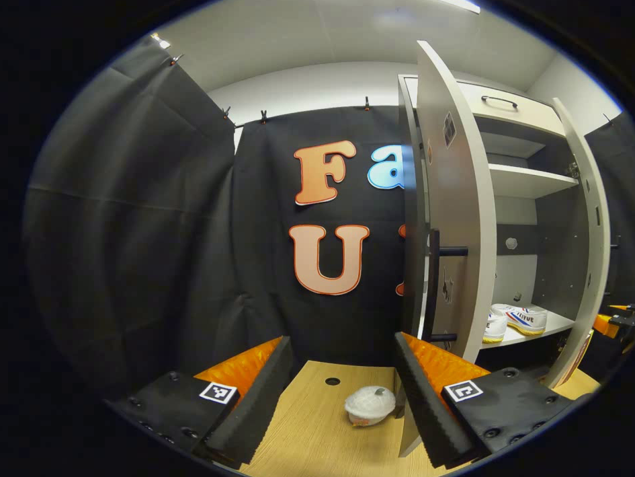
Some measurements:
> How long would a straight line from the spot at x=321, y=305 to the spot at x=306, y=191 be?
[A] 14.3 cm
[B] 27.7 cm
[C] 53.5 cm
C
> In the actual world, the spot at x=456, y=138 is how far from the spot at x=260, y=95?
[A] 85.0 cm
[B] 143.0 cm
B
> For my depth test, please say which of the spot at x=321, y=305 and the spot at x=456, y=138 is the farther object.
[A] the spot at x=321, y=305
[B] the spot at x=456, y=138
A
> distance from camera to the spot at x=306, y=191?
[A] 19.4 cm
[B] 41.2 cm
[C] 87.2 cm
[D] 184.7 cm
C
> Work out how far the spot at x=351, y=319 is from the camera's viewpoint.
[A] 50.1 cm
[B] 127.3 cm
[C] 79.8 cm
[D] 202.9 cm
C
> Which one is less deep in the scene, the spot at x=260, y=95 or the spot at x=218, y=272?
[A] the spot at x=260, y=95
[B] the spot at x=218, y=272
B
